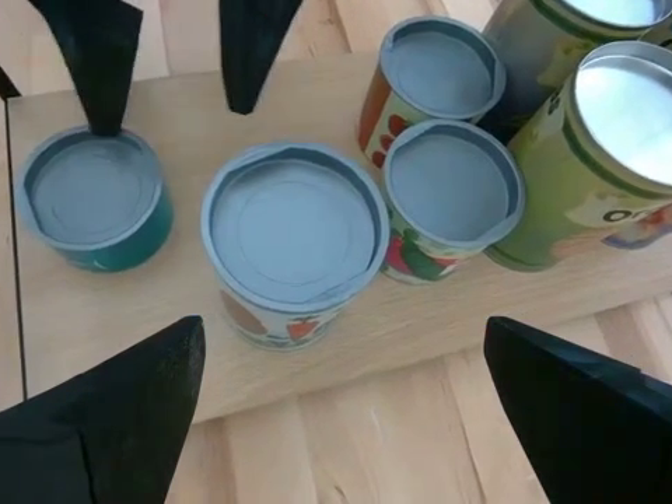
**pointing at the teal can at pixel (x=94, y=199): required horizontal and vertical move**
Left: 0.11 meters and up: 0.01 meters.

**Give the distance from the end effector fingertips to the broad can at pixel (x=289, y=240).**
0.06 meters.

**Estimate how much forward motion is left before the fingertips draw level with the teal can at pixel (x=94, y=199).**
0.10 meters.

